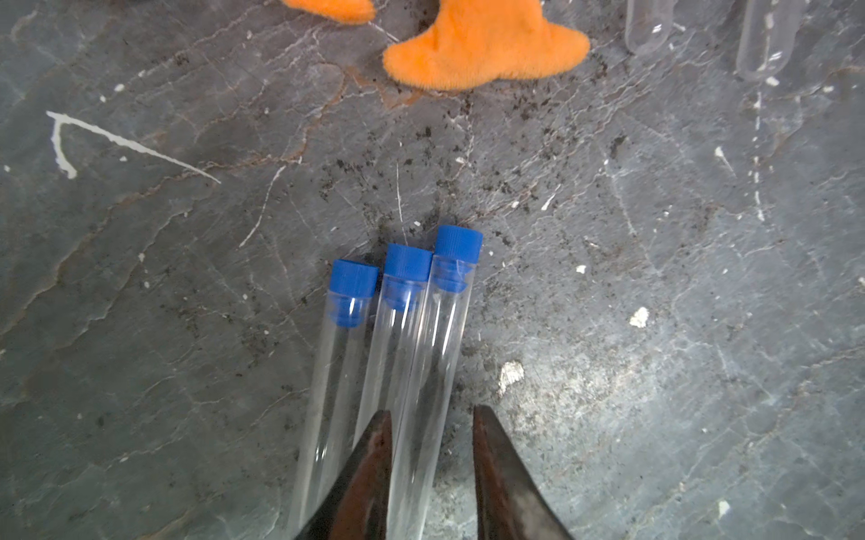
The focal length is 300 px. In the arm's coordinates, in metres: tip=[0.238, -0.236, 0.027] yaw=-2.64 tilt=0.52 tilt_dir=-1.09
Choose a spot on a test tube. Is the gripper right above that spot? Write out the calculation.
Test tube: pixel (334, 389)
Where the gripper would land: (431, 406)
Error right in the image ≈ -0.036 m
Error up in the image ≈ 0.006 m
Image right, in the arm's axes = (cos(yaw), sin(yaw)) = (cos(-2.64), sin(-2.64)) = (-0.877, -0.481)
Image up, in the arm's axes = (-sin(yaw), cos(yaw)) = (0.481, -0.877)
Move = error right × image right + error up × image up = -0.036 × (-0.877, -0.481) + 0.006 × (0.481, -0.877) = (0.034, 0.012) m
Goal = tip + move = (0.238, -0.236) + (0.034, 0.012) = (0.272, -0.224) m
Distance to move = √(0.034² + 0.012²) = 0.036 m
Lined up (within 0.02 m)? 0.036 ≥ 0.02, so no
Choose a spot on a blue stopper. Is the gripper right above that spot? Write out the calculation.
Blue stopper: pixel (407, 263)
Where the gripper would land: (431, 406)
Error right in the image ≈ -0.008 m
Error up in the image ≈ 0.049 m
Image right, in the arm's axes = (cos(yaw), sin(yaw)) = (cos(-2.64), sin(-2.64)) = (-0.877, -0.481)
Image up, in the arm's axes = (-sin(yaw), cos(yaw)) = (0.481, -0.877)
Move = error right × image right + error up × image up = -0.008 × (-0.877, -0.481) + 0.049 × (0.481, -0.877) = (0.031, -0.039) m
Goal = tip + move = (0.238, -0.236) + (0.031, -0.039) = (0.269, -0.275) m
Distance to move = √(0.031² + (-0.039)²) = 0.050 m
Lined up (within 0.02 m)? 0.050 ≥ 0.02, so no
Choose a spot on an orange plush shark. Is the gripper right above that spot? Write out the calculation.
Orange plush shark: pixel (488, 40)
Where the gripper would land: (431, 406)
Error right in the image ≈ 0.017 m
Error up in the image ≈ 0.115 m
Image right, in the arm's axes = (cos(yaw), sin(yaw)) = (cos(-2.64), sin(-2.64)) = (-0.877, -0.481)
Image up, in the arm's axes = (-sin(yaw), cos(yaw)) = (0.481, -0.877)
Move = error right × image right + error up × image up = 0.017 × (-0.877, -0.481) + 0.115 × (0.481, -0.877) = (0.040, -0.109) m
Goal = tip + move = (0.238, -0.236) + (0.040, -0.109) = (0.278, -0.345) m
Distance to move = √(0.040² + (-0.109)²) = 0.116 m
Lined up (within 0.02 m)? 0.116 ≥ 0.02, so no
